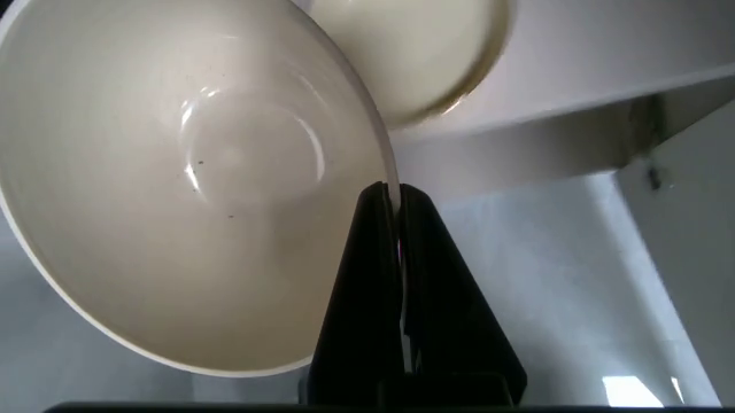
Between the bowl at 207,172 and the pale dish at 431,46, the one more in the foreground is the bowl.
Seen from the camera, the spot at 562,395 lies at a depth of 58 centimeters.
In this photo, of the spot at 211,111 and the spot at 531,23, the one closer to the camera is the spot at 211,111.
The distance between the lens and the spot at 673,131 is 33 centimeters.
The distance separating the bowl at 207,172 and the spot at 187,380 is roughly 74 centimeters.
